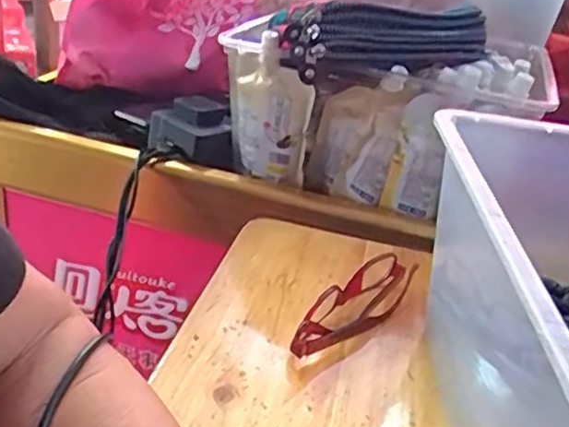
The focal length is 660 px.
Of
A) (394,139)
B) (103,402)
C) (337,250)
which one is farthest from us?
(394,139)

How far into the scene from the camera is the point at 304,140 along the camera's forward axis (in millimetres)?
605

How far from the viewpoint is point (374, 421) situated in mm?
359

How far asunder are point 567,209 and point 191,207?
1.115 feet

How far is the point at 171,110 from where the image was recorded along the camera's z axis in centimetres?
66.6

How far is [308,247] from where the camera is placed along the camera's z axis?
526 millimetres

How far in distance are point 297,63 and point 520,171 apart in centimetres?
21.3

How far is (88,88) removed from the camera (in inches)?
29.63

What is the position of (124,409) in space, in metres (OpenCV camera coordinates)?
(-0.063, 0.078, 0.258)

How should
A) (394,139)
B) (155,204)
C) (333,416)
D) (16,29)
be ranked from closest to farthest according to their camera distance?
(333,416)
(394,139)
(155,204)
(16,29)

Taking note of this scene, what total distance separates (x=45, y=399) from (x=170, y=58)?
2.031 ft

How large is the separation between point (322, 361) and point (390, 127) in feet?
0.82

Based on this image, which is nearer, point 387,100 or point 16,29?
point 387,100

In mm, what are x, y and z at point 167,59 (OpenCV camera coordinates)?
(-145, -190, 818)

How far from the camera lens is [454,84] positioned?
21.34 inches

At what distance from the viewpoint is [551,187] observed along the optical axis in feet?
1.34

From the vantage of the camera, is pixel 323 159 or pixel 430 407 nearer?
pixel 430 407

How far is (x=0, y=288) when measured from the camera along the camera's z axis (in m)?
0.27

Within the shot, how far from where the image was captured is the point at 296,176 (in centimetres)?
62.8

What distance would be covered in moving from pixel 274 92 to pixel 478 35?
0.607 feet

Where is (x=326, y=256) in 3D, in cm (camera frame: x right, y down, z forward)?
(3.3, 3.4, 51.3)

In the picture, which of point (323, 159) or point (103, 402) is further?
point (323, 159)

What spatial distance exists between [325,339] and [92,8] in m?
0.56
